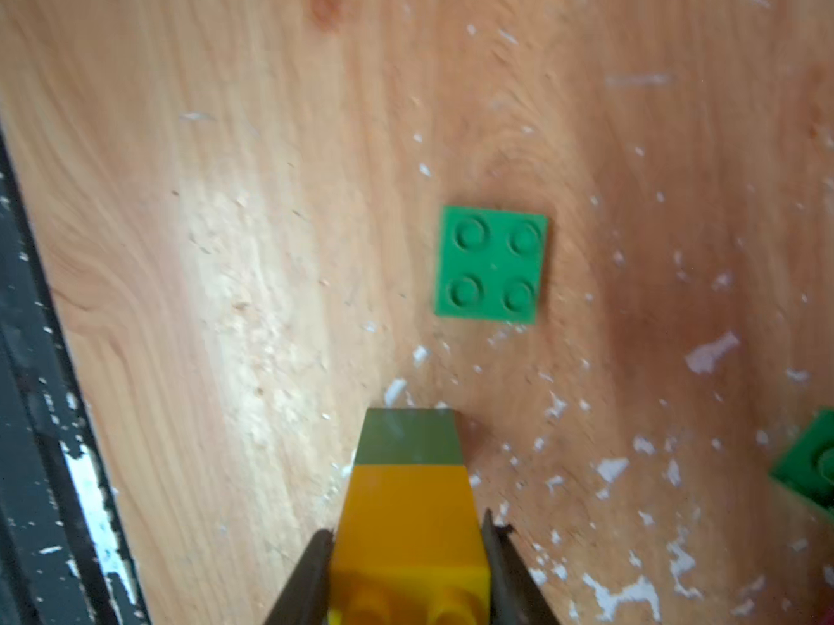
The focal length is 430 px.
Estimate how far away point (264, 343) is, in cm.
15.0
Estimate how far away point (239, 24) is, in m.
0.134
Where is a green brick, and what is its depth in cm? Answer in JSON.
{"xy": [492, 243], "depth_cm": 12.7}
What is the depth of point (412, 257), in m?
0.146
